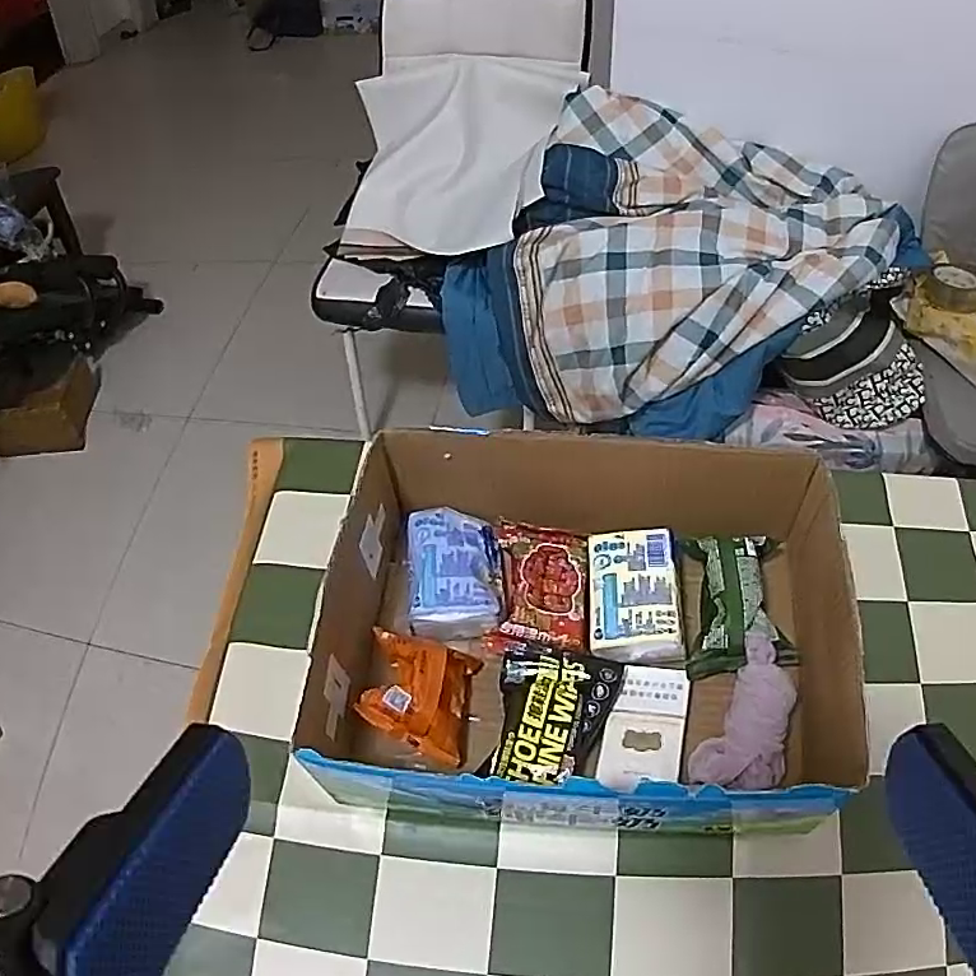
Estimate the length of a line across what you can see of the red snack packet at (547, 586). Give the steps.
Actual size ≈ 5.8 cm
Edges: (505, 584), (585, 589)
Size in pixels = √((585 - 505)² + (589 - 584)²) = 80 px
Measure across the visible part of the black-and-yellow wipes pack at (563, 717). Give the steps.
Actual size ≈ 6.7 cm
Edges: (504, 712), (604, 722)
Size in pixels = √((604 - 504)² + (722 - 712)²) = 100 px
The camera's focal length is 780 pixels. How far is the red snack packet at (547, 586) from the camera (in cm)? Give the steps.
Depth = focal length · actual size / size in pixels = 780 · 5.8 / 80 = 56.5 cm
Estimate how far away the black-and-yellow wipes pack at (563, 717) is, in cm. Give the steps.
Depth = focal length · actual size / size in pixels = 780 · 6.7 / 100 = 52.3 cm
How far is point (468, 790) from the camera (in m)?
0.401
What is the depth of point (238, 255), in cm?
197.9
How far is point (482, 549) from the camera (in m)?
0.574
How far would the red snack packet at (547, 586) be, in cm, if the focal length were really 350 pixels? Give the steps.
Depth = focal length · actual size / size in pixels = 350 · 5.8 / 80 = 25.4 cm
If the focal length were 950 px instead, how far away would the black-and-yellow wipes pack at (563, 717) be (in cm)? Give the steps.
Depth = focal length · actual size / size in pixels = 950 · 6.7 / 100 = 63.6 cm
